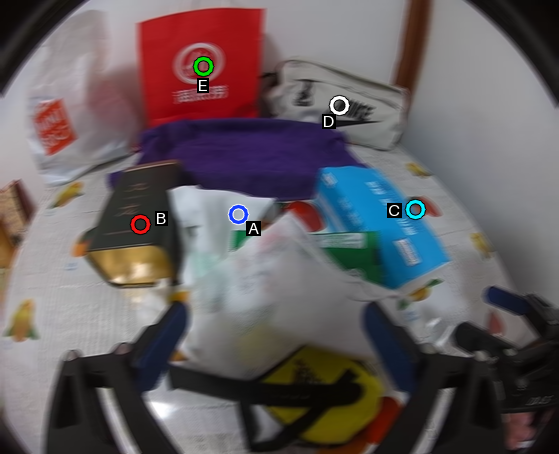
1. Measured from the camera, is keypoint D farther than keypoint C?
Yes.
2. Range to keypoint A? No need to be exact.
189 millimetres.
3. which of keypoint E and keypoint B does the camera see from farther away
Keypoint E.
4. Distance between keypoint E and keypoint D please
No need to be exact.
278 millimetres.
